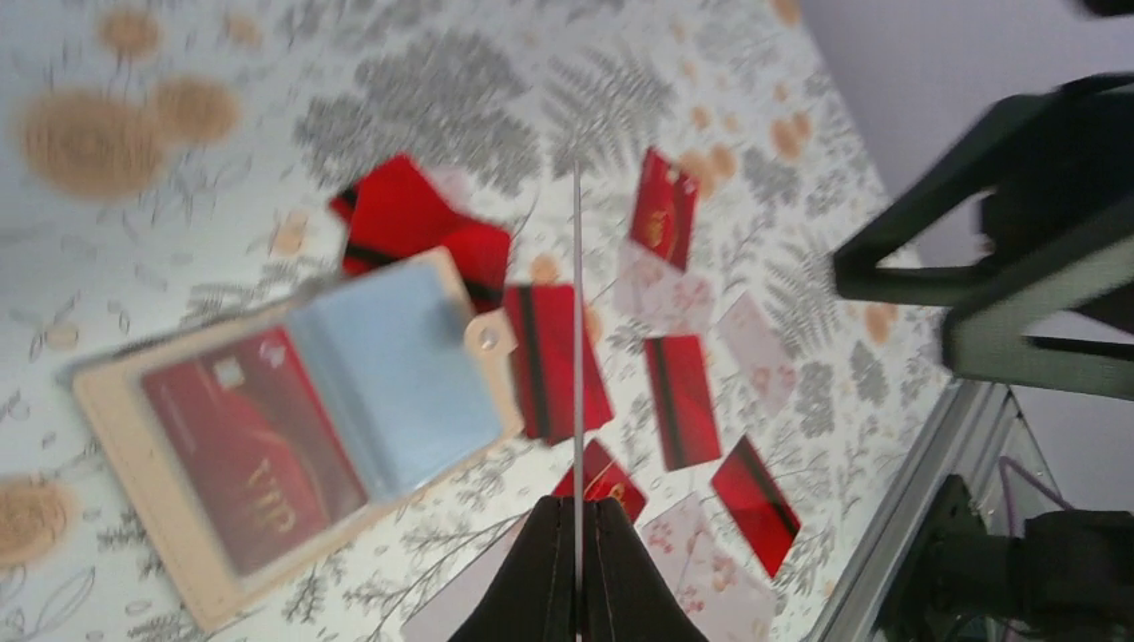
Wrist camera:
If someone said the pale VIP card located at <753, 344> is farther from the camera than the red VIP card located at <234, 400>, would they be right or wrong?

right

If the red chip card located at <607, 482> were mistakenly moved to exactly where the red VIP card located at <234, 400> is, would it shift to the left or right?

left

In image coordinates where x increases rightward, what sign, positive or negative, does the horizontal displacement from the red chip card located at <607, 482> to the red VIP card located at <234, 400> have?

negative

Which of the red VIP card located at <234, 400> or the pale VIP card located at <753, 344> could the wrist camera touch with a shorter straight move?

the red VIP card

